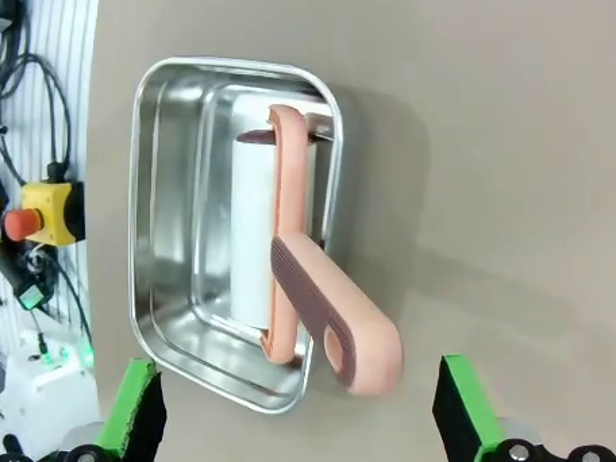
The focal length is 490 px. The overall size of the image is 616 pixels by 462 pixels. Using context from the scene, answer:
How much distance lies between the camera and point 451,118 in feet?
0.790

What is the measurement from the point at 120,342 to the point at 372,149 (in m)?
0.279

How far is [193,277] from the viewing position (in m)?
0.332

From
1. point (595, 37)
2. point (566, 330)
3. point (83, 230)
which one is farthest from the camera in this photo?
point (83, 230)

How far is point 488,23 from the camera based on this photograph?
0.222 m

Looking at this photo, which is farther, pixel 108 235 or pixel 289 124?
pixel 108 235

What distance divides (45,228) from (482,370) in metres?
0.541

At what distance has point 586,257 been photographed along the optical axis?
221 mm

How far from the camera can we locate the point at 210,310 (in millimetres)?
334

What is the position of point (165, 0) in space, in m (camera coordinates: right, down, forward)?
(-0.099, -0.160, 0.308)

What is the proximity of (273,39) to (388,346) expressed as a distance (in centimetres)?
20.8

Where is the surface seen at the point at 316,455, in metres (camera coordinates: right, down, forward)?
(0.006, 0.160, 0.326)

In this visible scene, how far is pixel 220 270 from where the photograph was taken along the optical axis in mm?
328

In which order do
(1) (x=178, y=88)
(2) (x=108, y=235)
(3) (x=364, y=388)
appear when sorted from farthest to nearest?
(2) (x=108, y=235), (1) (x=178, y=88), (3) (x=364, y=388)

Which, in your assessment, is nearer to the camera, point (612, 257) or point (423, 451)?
point (612, 257)

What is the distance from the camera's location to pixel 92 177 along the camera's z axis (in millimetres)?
374

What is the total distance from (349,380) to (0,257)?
723 mm

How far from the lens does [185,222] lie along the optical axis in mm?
319

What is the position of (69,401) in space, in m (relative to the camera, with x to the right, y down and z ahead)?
(-0.350, 0.249, 0.635)

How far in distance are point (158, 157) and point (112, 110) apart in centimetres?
10.0

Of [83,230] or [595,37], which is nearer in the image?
[595,37]

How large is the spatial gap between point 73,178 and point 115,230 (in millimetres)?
293

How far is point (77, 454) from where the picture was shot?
8.8 centimetres
